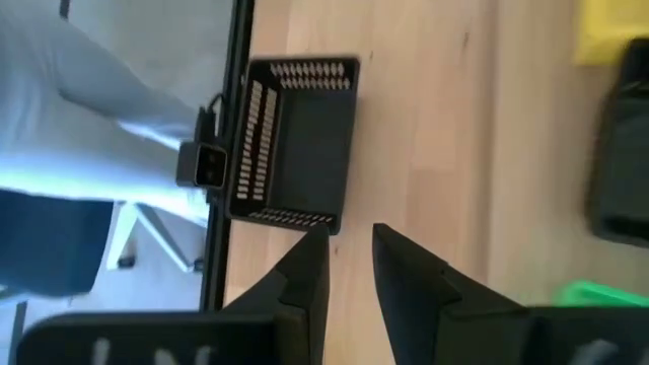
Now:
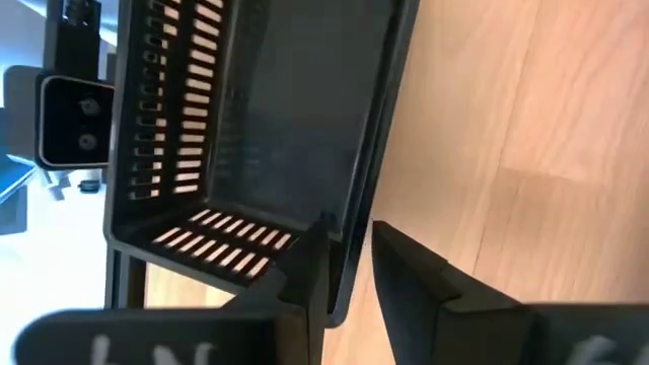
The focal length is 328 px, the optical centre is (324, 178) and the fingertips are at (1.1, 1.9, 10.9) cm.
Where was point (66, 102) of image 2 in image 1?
[204, 156]
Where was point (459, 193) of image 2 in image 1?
[393, 190]
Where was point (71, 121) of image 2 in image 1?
[205, 165]
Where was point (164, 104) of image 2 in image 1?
[250, 153]
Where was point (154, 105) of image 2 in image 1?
[246, 153]
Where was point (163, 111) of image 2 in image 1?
[250, 156]
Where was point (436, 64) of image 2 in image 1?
[375, 127]
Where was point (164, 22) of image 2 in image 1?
[253, 110]
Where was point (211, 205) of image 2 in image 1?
[268, 206]
